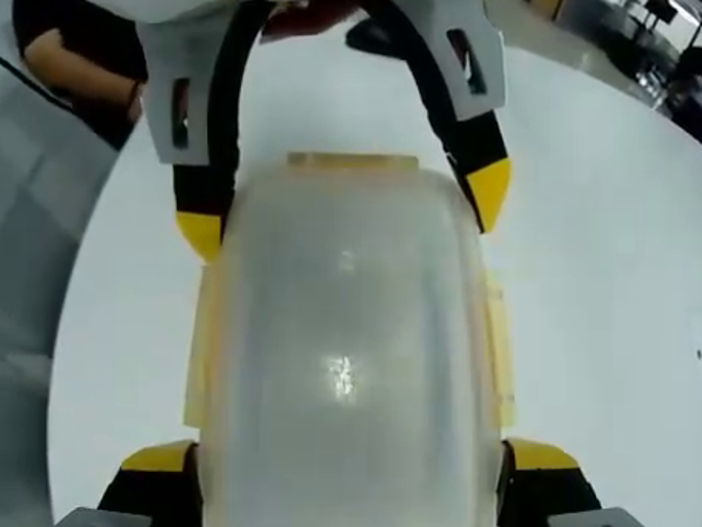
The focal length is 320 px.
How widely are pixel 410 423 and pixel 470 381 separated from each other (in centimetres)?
3.5

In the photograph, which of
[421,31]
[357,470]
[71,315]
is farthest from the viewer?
[71,315]

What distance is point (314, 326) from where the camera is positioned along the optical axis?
153mm

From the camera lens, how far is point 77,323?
17.4 cm

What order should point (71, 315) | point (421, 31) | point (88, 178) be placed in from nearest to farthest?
point (421, 31), point (71, 315), point (88, 178)

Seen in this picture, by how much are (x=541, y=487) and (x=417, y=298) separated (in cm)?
11.0

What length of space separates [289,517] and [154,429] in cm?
10.0

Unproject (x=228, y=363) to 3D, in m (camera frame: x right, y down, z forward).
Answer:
(-0.058, 0.046, 0.139)

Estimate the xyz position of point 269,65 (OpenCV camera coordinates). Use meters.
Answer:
(-0.092, -0.231, 0.317)

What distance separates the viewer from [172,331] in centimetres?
17.7

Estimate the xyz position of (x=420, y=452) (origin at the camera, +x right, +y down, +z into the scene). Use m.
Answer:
(0.031, 0.084, 0.125)

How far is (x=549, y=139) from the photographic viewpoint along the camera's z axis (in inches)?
11.07

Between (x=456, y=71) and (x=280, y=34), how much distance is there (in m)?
0.077

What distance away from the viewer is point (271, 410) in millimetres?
133

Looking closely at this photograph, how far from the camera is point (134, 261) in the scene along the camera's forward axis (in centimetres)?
19.8

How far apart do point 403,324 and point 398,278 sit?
0.024 meters

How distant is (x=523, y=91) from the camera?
1.062 feet

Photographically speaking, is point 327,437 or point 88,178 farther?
point 88,178

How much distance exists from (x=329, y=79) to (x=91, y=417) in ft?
1.191

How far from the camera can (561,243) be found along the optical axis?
0.219 metres

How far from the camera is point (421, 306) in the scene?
0.522 ft

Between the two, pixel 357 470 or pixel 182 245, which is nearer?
pixel 357 470

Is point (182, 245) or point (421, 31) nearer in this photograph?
point (421, 31)
